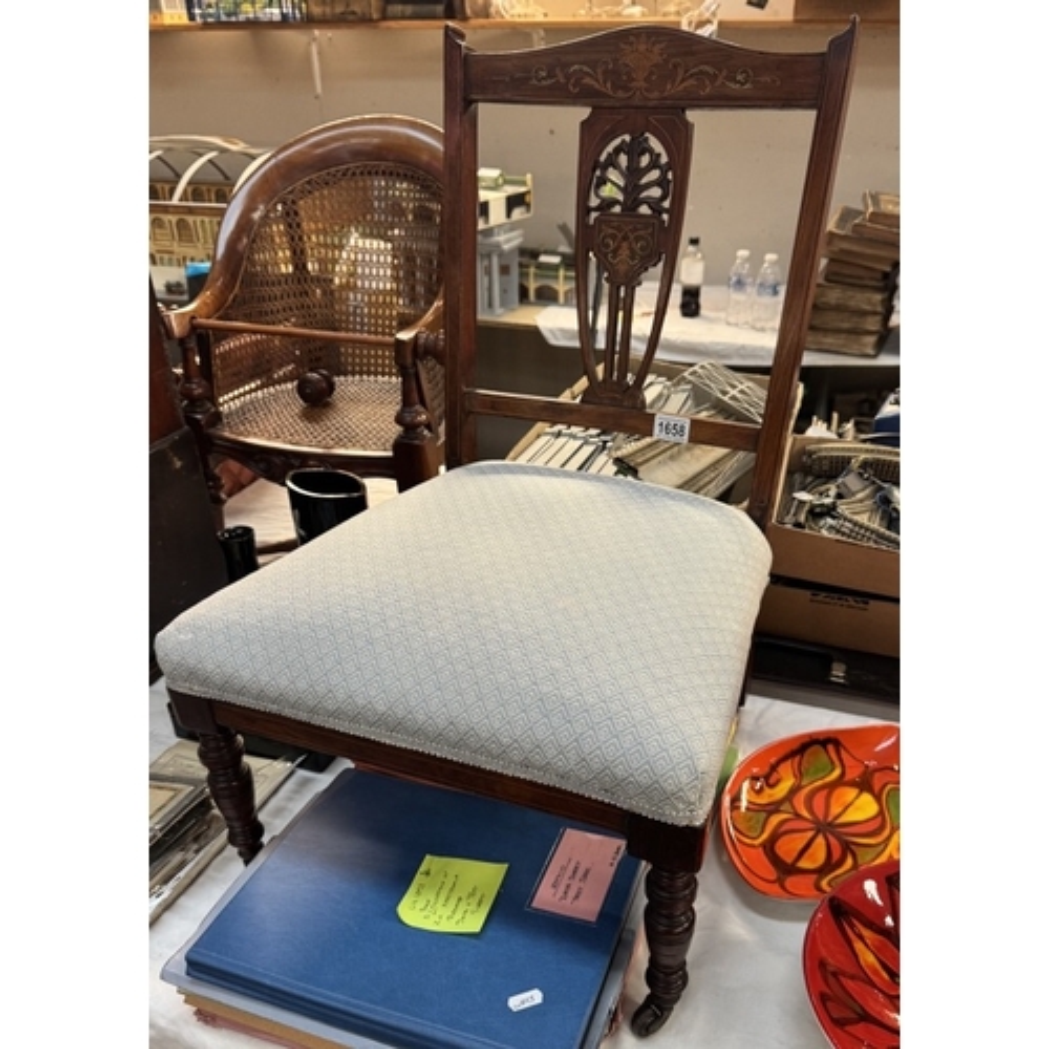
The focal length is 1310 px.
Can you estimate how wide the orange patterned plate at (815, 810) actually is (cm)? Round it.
19
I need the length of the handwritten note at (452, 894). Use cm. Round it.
10
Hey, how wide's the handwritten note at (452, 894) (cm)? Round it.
7
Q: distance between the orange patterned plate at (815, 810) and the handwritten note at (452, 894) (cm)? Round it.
38
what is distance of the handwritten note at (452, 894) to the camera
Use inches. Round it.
43
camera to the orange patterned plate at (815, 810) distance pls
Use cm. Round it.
126
